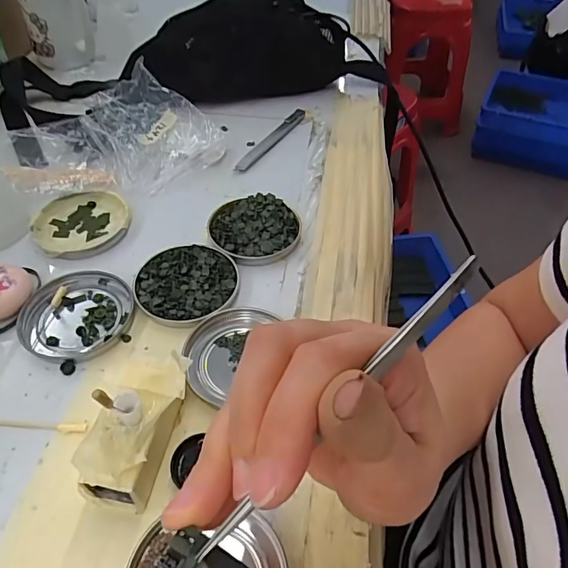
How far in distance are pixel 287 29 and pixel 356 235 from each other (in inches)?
11.51

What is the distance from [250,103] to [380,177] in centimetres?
20.5

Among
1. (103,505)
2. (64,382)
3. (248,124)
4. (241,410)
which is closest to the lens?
(241,410)

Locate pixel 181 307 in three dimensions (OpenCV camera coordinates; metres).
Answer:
(-0.075, 0.018, 0.345)

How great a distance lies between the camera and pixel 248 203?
0.421 m

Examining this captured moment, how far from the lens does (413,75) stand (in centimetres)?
218.5

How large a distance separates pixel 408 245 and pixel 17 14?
985 mm

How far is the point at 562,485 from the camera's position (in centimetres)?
20.3

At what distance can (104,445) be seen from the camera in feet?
0.823

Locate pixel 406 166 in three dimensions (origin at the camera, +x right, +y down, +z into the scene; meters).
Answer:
(0.341, -0.325, 1.307)

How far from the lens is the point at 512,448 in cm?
22.8

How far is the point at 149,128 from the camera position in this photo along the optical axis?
483 mm

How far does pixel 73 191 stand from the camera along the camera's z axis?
423 millimetres

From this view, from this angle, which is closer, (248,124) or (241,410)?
(241,410)

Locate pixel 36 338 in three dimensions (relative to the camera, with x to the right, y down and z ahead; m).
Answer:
(-0.178, 0.039, 0.337)

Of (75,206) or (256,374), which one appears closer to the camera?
(256,374)

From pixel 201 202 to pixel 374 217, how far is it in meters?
0.165

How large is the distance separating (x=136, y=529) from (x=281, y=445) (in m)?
0.171

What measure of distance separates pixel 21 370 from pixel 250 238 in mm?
196

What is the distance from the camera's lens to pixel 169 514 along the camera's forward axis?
135 mm

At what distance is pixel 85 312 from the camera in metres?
0.347

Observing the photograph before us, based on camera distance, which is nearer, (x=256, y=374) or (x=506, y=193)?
(x=256, y=374)

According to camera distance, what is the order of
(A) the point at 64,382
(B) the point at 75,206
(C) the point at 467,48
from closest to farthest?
(A) the point at 64,382, (B) the point at 75,206, (C) the point at 467,48
